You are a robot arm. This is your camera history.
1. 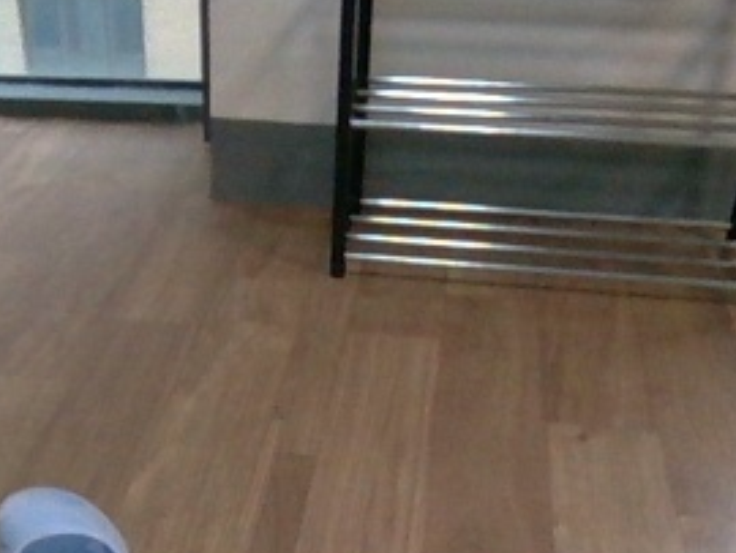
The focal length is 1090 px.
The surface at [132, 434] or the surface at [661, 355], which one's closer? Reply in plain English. Of the surface at [661, 355] and the surface at [132, 434], the shallower in depth is the surface at [132, 434].
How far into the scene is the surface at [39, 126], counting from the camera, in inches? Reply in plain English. The camera depth at the surface at [39, 126] is 71.6 inches.
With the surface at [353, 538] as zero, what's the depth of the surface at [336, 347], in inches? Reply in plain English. Along the optical axis, the surface at [336, 347] lies beyond the surface at [353, 538] by 11.5 inches.
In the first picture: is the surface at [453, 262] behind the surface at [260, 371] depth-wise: yes
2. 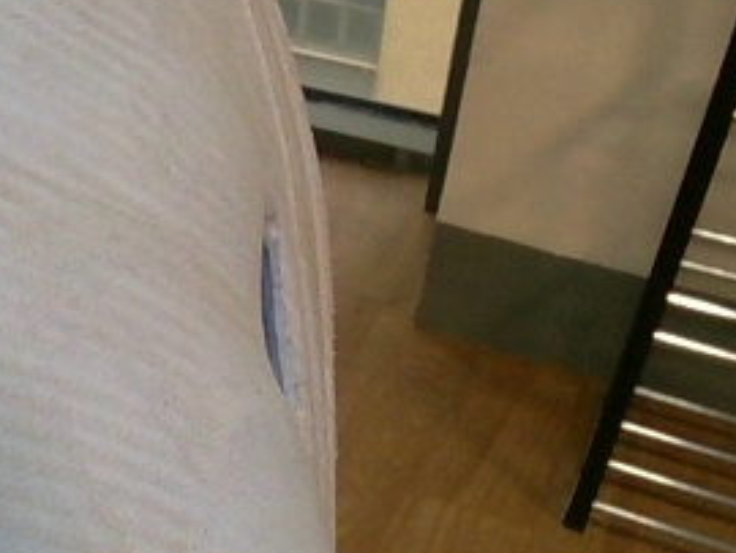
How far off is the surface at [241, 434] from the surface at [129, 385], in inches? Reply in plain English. The vector from the surface at [129, 385] to the surface at [241, 434] has a length of 0.4 inches.
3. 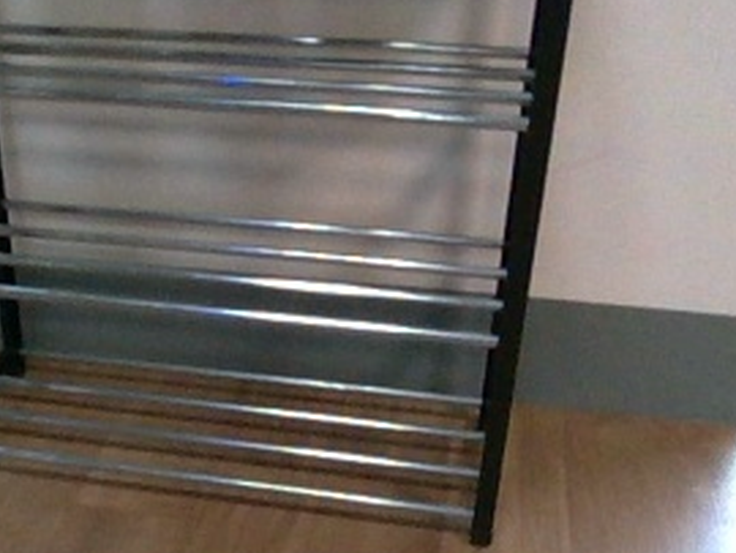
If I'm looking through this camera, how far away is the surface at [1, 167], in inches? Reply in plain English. The distance from the camera to the surface at [1, 167] is 42.8 inches.
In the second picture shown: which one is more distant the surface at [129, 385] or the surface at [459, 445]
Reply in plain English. Out of the surface at [129, 385] and the surface at [459, 445], the one further from the camera is the surface at [459, 445].
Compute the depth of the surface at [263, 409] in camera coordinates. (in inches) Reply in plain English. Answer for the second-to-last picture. The distance from the camera to the surface at [263, 409] comes out to 3.0 inches.
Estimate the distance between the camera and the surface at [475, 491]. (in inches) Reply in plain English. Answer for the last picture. The depth of the surface at [475, 491] is 38.1 inches.
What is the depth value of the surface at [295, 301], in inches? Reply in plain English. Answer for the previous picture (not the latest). The surface at [295, 301] appears at a camera distance of 3.7 inches.
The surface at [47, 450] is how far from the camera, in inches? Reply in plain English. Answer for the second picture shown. The z-distance from the camera to the surface at [47, 450] is 2.5 inches.
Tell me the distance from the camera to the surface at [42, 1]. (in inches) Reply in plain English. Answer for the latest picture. The distance from the camera to the surface at [42, 1] is 38.8 inches.
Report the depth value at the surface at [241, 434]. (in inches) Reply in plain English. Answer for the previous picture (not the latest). The surface at [241, 434] appears at a camera distance of 2.9 inches.
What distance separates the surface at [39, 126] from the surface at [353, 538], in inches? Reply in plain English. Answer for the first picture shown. The distance separating the surface at [39, 126] and the surface at [353, 538] is roughly 46.3 inches.
